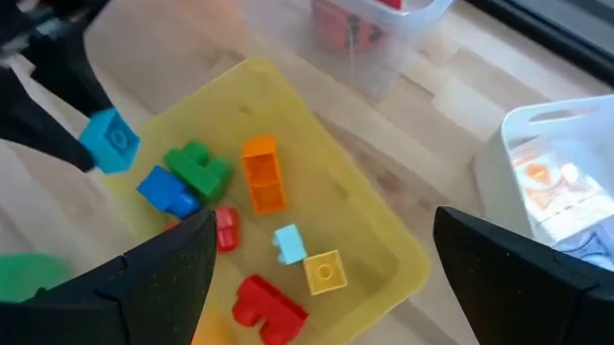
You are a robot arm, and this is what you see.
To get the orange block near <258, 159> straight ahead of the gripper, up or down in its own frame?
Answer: down
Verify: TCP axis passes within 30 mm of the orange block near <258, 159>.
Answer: No.
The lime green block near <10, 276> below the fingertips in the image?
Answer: Yes.
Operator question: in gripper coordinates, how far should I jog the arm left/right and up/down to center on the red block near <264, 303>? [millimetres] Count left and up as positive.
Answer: 42, -158
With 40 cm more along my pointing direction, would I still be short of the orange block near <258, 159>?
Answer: No.
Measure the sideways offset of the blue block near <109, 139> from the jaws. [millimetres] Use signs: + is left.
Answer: 142
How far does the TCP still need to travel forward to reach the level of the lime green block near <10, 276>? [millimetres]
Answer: 135
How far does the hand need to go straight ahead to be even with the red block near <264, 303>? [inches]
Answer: 5.7
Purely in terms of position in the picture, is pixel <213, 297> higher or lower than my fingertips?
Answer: Lower.
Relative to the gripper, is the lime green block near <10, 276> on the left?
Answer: Yes.
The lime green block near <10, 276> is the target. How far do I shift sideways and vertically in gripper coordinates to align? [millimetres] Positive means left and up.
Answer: 246, -124
